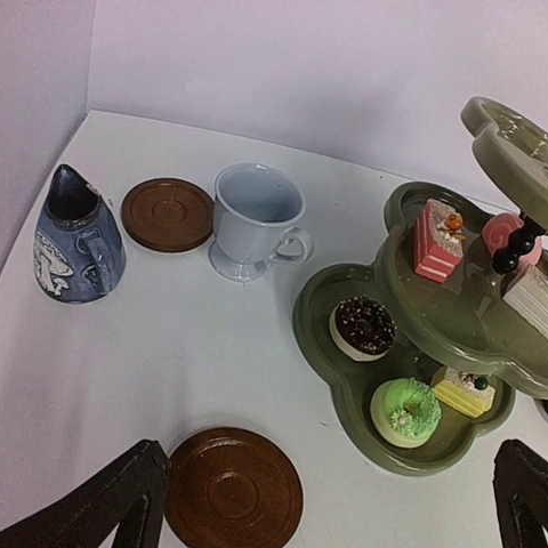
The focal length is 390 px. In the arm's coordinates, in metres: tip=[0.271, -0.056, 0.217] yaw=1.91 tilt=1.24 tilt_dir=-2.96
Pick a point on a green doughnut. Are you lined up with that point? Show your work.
Green doughnut: pixel (405, 411)
Going straight down, the gripper lands at: (217, 523)
Offset right in the picture ≈ 0.148 m
Offset up in the picture ≈ 0.106 m
Picture right, in the arm's axes = (cos(yaw), sin(yaw)) = (cos(1.91), sin(1.91)) = (-0.333, 0.943)
Picture up, in the arm's axes = (-sin(yaw), cos(yaw)) = (-0.943, -0.333)
Move = offset right * picture right + offset up * picture up = 0.148 * (-0.333, 0.943) + 0.106 * (-0.943, -0.333) = (-0.149, 0.104) m
Target = tip + move = (0.271, -0.056) + (-0.149, 0.104) = (0.122, 0.048) m
Length of the move = sqrt((-0.149)^2 + 0.104^2) = 0.182 m
Lined up (within 0.02 m)? 0.182 >= 0.02, so no
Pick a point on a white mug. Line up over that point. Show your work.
White mug: pixel (258, 204)
Going straight down, the gripper lands at: (217, 523)
Offset right in the picture ≈ -0.016 m (as if seen from straight overhead; perspective puts the point's pixel right of the landing spot)
Offset up in the picture ≈ 0.286 m
Picture right, in the arm's axes = (cos(yaw), sin(yaw)) = (cos(1.91), sin(1.91)) = (-0.333, 0.943)
Picture up, in the arm's axes = (-sin(yaw), cos(yaw)) = (-0.943, -0.333)
Move = offset right * picture right + offset up * picture up = -0.016 * (-0.333, 0.943) + 0.286 * (-0.943, -0.333) = (-0.264, -0.110) m
Target = tip + move = (0.271, -0.056) + (-0.264, -0.110) = (0.007, -0.166) m
Length of the move = sqrt((-0.264)^2 + (-0.110)^2) = 0.286 m
Lined up already (within 0.02 m)? 0.286 >= 0.02, so no
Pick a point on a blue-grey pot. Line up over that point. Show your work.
Blue-grey pot: pixel (78, 244)
Going straight down, the gripper lands at: (217, 523)
Offset right in the picture ≈ -0.157 m
Offset up in the picture ≈ 0.171 m
Picture right, in the arm's axes = (cos(yaw), sin(yaw)) = (cos(1.91), sin(1.91)) = (-0.333, 0.943)
Picture up, in the arm's axes = (-sin(yaw), cos(yaw)) = (-0.943, -0.333)
Move = offset right * picture right + offset up * picture up = -0.157 * (-0.333, 0.943) + 0.171 * (-0.943, -0.333) = (-0.109, -0.205) m
Target = tip + move = (0.271, -0.056) + (-0.109, -0.205) = (0.162, -0.261) m
Length of the move = sqrt((-0.109)^2 + (-0.205)^2) = 0.232 m
Lined up already (within 0.02 m)? 0.232 >= 0.02, so no
